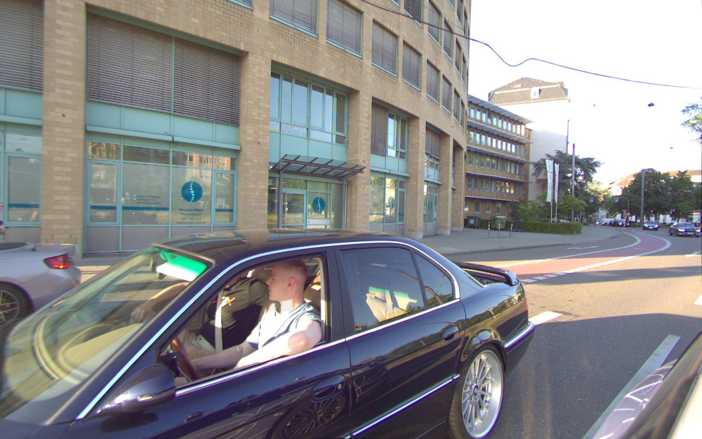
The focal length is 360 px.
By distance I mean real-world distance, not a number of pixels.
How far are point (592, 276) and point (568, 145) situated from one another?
5895 centimetres

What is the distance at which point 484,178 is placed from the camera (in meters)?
51.1

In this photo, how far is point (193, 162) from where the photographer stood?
15179 mm

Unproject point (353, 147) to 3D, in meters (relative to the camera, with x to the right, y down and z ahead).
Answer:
(0.33, -3.02, 16.77)

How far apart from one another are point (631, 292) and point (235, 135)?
12320 mm

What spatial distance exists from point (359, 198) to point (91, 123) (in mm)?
10226

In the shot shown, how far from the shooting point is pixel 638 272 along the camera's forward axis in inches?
421

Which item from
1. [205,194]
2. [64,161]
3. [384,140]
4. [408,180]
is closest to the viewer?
[64,161]

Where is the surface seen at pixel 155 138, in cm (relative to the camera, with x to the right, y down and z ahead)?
(-612, -236, 1165)

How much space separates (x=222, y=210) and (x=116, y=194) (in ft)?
10.8

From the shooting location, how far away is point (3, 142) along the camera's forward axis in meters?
11.7

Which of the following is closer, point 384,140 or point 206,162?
point 206,162

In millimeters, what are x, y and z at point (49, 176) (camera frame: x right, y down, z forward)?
(-7866, -996, 9622)

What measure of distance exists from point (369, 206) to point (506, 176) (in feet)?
137

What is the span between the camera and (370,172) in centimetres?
1711

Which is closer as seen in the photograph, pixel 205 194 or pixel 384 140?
pixel 205 194

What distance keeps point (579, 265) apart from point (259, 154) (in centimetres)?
1154

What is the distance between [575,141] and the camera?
49402mm

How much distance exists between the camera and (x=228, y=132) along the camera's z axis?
1313cm

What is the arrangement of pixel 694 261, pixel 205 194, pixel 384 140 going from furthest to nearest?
pixel 384 140 > pixel 694 261 > pixel 205 194

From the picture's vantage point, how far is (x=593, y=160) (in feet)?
175

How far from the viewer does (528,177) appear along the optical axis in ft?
200

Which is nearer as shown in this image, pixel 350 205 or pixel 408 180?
pixel 350 205
